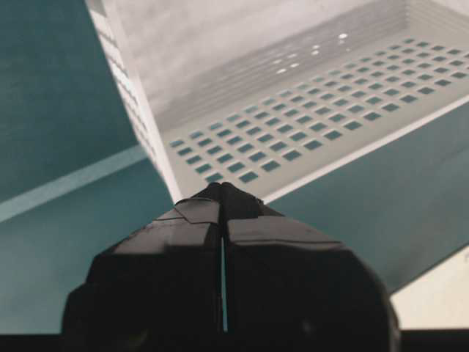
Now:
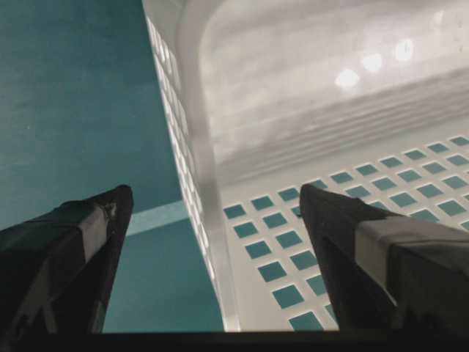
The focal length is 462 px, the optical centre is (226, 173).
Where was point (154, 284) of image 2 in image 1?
[130, 216]
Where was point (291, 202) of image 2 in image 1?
[215, 129]
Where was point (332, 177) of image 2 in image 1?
[244, 110]
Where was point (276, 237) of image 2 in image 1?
[206, 151]
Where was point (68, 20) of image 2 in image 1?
[38, 22]
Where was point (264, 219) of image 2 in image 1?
[197, 143]
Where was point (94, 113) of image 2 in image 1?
[65, 85]
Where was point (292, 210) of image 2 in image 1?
[217, 134]
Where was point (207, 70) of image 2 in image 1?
[139, 44]
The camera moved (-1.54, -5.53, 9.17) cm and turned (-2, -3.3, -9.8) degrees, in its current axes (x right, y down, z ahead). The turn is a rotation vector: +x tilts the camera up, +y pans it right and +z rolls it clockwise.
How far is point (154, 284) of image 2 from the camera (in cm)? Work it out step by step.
Match in image 1: (130, 216)
Lens distortion: small
With the camera's turn undone = (130, 216) rotated by (2, 3.3, 9.8) degrees = (153, 185)
Disparity in y = 185 - 284 = -99 px
Pixels from centre = 185 - 173 = 12 px
Depth = (focal length · move down - pixels from centre · move ahead) / disparity = (462 · (-5.53) - 12 · 9.17) / (-99) = (-2554.86 - 110.04) / (-99) = -2664.9 / (-99) = 26.9 cm
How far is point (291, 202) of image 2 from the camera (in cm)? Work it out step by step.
Match in image 1: (215, 129)
Lens distortion: small
With the camera's turn undone = (215, 129) rotated by (2, 3.3, 9.8) degrees = (251, 114)
Disparity in y = 114 - 202 = -88 px
Pixels from centre = 114 - 173 = -59 px
Depth = (focal length · move down - pixels from centre · move ahead) / disparity = (462 · (-5.53) - (-59) · 9.17) / (-88) = (-2554.86 - (-541.03)) / (-88) = -2013.83 / (-88) = 22.9 cm
